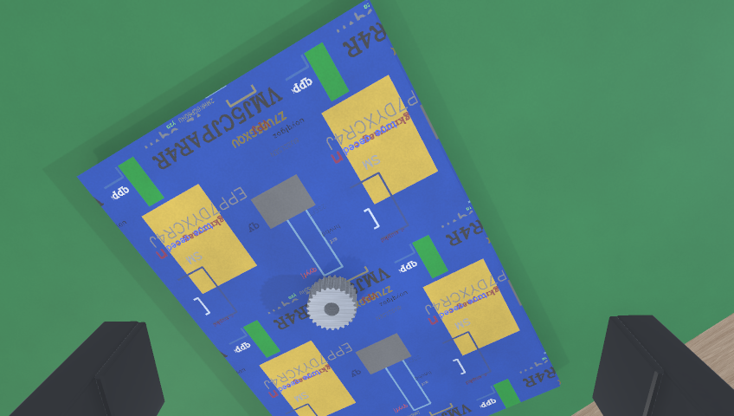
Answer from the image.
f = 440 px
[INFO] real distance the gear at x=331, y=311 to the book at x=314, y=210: 49 millimeters
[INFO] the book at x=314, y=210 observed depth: 196 millimeters
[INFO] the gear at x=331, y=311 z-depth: 206 millimeters
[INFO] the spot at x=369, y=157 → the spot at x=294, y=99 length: 39 millimeters
